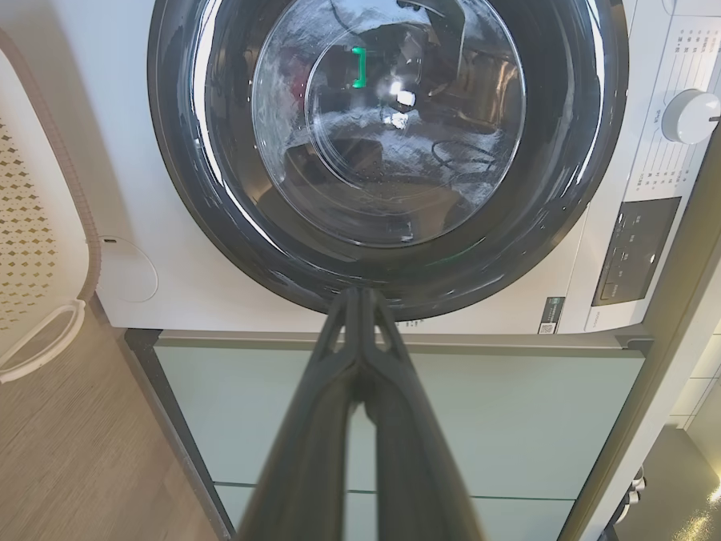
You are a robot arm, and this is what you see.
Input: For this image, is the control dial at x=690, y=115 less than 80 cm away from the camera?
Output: yes
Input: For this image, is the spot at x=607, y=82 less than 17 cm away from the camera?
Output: no
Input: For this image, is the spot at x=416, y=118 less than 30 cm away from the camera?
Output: no
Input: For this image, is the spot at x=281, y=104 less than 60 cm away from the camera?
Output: yes
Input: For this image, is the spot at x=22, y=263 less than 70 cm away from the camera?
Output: yes
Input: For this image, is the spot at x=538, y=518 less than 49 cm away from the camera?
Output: no
